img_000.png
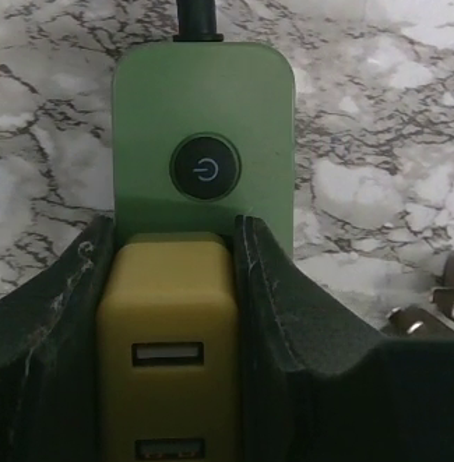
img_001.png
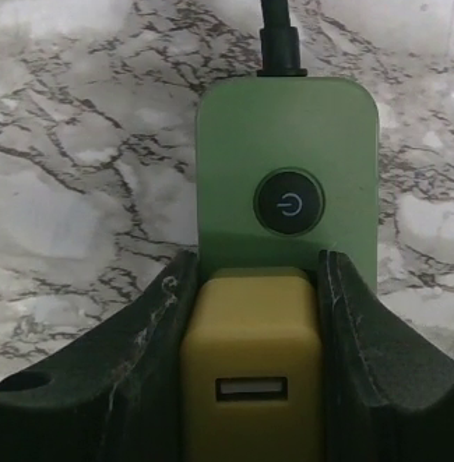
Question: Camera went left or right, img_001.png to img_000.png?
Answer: right

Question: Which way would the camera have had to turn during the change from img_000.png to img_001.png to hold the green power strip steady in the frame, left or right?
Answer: right

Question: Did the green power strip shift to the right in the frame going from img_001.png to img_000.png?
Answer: no

